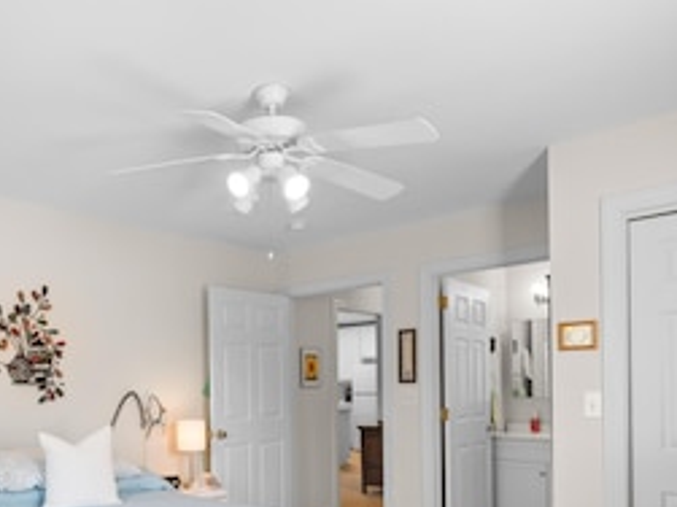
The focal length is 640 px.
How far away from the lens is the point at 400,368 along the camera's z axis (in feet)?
15.7

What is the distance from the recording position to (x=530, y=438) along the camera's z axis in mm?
5291

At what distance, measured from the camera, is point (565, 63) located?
9.09ft

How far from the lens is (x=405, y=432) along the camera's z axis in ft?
15.4

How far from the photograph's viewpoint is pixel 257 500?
477 centimetres

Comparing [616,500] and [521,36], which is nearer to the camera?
[521,36]

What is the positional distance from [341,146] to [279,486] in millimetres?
3437

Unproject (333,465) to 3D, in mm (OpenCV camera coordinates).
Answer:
(-70, 1956, 5806)

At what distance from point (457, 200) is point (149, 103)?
2.32 meters

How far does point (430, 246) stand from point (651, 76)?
199 cm

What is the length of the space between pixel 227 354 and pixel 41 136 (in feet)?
7.81

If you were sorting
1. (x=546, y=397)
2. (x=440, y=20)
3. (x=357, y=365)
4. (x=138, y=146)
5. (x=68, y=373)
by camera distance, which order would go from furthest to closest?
1. (x=357, y=365)
2. (x=546, y=397)
3. (x=68, y=373)
4. (x=138, y=146)
5. (x=440, y=20)

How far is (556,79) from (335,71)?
0.88 m

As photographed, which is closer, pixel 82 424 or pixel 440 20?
pixel 440 20

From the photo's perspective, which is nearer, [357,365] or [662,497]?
[662,497]

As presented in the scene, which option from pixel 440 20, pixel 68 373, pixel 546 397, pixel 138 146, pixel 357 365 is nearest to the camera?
pixel 440 20

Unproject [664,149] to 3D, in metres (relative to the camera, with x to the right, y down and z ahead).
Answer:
(1.34, -0.39, 3.36)

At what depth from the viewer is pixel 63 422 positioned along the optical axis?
365 centimetres

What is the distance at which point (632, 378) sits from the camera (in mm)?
3283

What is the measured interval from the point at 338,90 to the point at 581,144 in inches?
54.4

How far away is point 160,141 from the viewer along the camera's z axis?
3.03 metres

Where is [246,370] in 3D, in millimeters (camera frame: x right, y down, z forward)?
(-731, 924, 4917)

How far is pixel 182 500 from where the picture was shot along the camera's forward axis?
3.23 m
